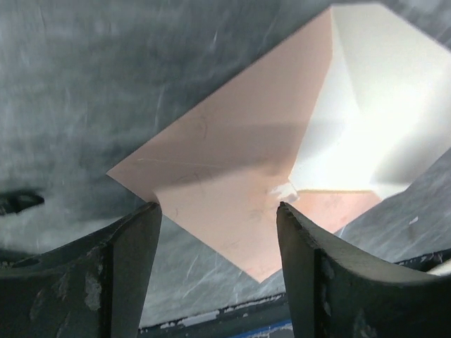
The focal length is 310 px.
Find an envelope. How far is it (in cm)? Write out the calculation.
Location: (320, 132)
Edges: (188, 231), (438, 45)
Size in pixels = sqrt((438 - 188)^2 + (231 - 45)^2) = 312 px
Real size ≈ 16.2 cm
Distance = focal length * real size / size in pixels = 310 * 16.2 / 312 = 16.1 cm
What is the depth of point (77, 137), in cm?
11.5
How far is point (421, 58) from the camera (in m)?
0.152
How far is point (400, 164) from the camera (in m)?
0.208
